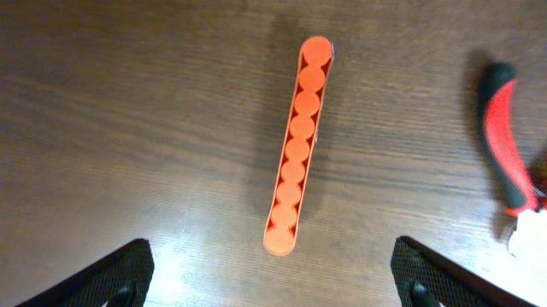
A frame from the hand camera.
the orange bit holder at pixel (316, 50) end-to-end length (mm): 122
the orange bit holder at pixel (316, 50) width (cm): 1.5
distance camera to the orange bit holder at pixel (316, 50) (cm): 13.6
